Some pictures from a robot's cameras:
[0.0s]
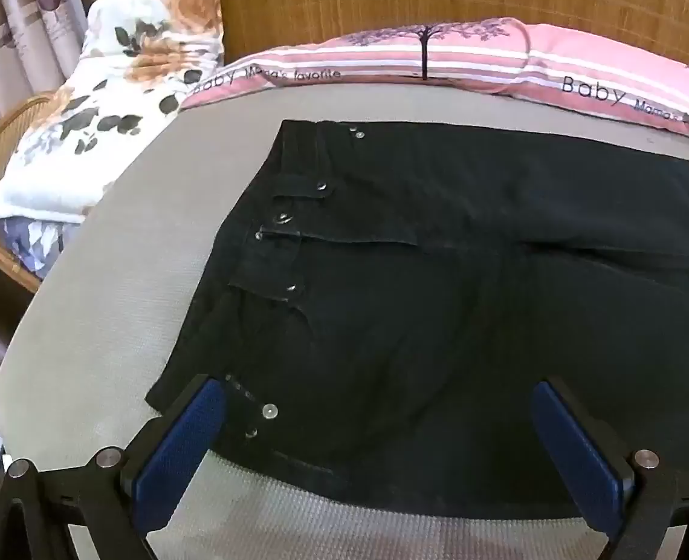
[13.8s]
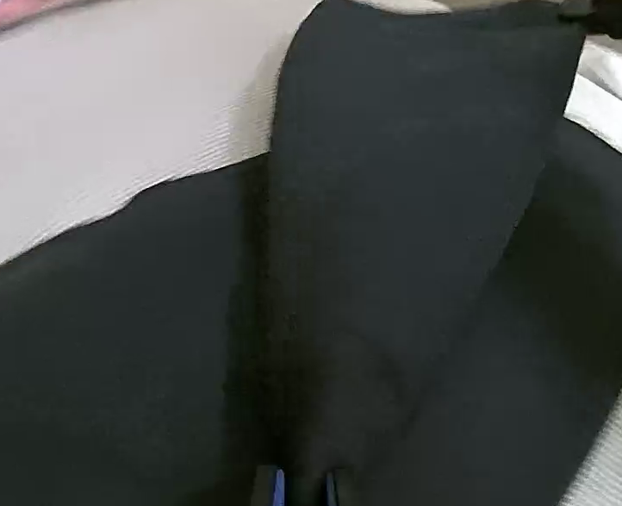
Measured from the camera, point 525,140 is 23.9 cm away.
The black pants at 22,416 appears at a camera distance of 13.6 cm.
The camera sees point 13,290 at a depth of 16.9 cm.
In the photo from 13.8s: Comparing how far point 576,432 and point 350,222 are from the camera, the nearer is point 576,432.
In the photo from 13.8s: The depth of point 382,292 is 17.3 cm.
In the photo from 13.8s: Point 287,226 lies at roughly 19.3 cm from the camera.
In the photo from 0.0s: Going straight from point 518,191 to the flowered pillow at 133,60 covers 75.1 cm.
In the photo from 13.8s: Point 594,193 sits 26.4 cm from the camera.
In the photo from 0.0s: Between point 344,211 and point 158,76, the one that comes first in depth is point 344,211.
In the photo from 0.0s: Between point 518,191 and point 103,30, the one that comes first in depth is point 518,191.
